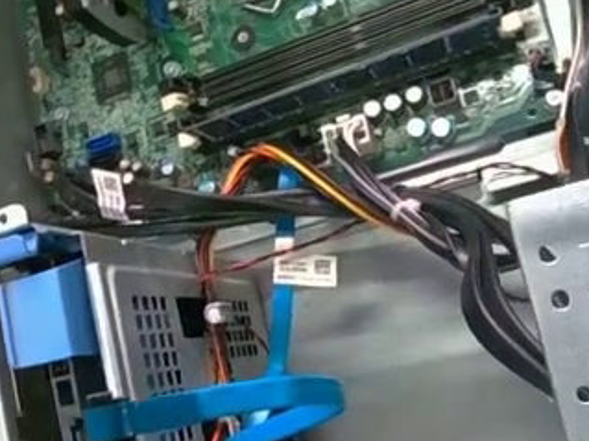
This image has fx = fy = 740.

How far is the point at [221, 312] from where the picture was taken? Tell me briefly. I'd estimate 27.9 cm.
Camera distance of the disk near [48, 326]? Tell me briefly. The depth is 20.6 cm.
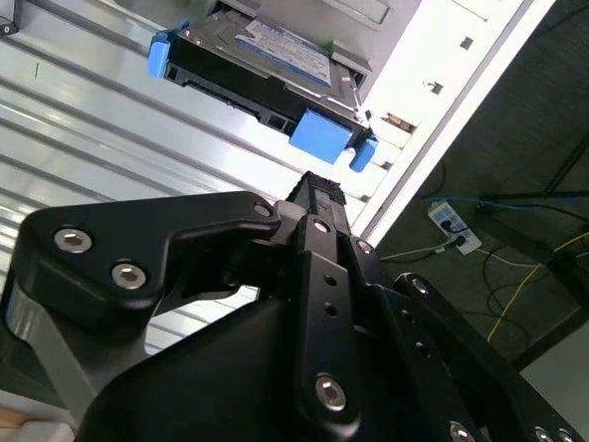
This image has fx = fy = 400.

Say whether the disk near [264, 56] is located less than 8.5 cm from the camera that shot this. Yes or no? No.
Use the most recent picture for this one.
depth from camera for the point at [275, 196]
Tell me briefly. Depth: 39.6 cm.
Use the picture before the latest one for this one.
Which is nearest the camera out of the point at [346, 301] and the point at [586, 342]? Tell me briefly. That's the point at [586, 342].
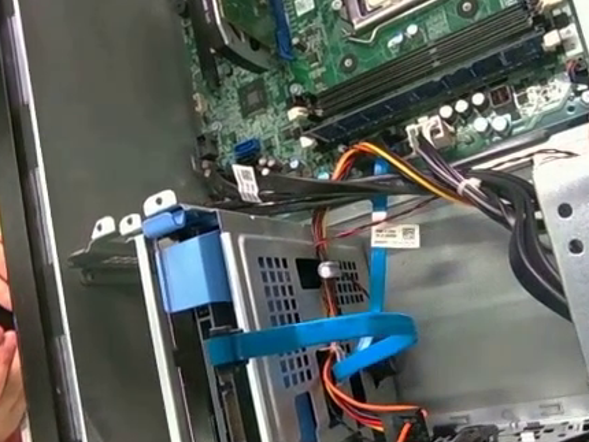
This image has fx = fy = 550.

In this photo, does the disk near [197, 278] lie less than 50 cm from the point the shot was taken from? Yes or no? Yes.
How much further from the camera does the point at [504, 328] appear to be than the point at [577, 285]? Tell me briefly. Depth difference is 16.2 cm.
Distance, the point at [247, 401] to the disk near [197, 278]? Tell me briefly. That's roughly 5.2 cm.
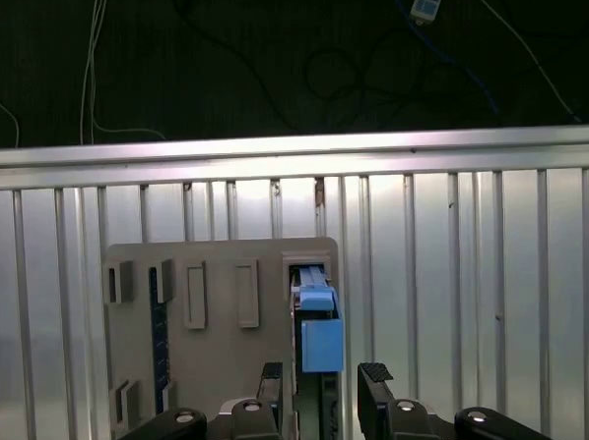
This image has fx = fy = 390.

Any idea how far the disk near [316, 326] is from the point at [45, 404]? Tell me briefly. roughly 31.8 cm
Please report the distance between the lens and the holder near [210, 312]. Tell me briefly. Somewhere near 34.4 cm.
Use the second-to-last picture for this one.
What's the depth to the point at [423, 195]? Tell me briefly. It's 26.8 cm away.
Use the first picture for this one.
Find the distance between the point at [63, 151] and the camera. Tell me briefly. Estimated at 37.9 cm.
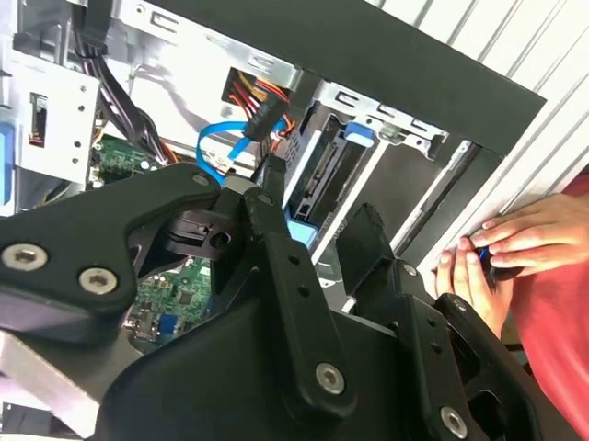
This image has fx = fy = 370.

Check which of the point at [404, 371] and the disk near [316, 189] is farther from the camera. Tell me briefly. The disk near [316, 189] is further.
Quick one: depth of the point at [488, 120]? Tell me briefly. The depth is 19.9 cm.
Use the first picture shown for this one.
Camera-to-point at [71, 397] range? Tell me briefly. The camera is 20.6 cm from the point at [71, 397].
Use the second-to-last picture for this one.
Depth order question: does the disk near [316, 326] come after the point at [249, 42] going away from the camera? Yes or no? No.
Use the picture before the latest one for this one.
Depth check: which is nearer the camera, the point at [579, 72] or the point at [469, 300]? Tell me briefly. Looks like the point at [469, 300].
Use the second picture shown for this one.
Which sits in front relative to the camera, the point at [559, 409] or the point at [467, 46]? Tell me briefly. Should be the point at [467, 46].
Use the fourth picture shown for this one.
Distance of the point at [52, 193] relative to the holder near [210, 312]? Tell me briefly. I get 18.2 cm.
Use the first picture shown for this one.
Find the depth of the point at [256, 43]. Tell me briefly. That's 35.3 cm.
